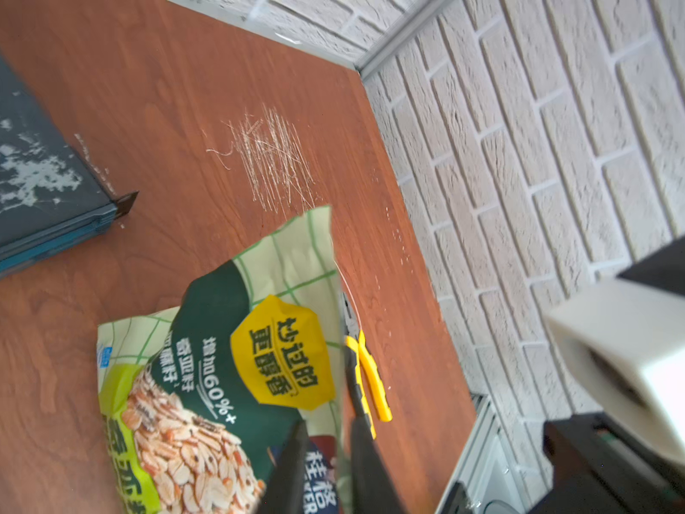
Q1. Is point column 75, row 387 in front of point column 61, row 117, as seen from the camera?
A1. Yes

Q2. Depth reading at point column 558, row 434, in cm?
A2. 13.5 centimeters

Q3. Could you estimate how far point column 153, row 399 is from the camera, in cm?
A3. 13.7 centimeters

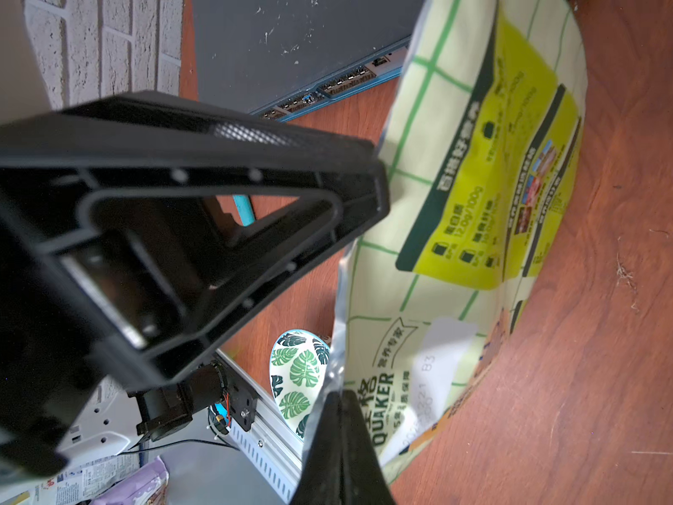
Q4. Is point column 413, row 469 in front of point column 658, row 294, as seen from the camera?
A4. No

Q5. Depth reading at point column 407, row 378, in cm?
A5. 11.3 centimeters

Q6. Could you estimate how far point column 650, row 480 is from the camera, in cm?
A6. 19.3 centimeters

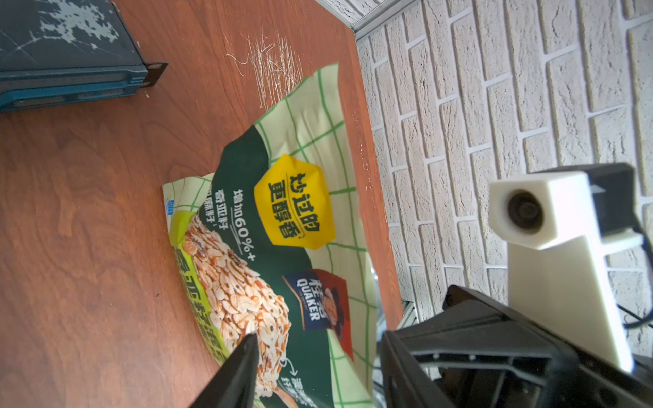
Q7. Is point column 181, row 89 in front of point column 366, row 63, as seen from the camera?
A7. Yes

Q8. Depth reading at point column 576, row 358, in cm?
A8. 10.7 centimeters

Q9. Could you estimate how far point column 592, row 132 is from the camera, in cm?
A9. 40.9 centimeters

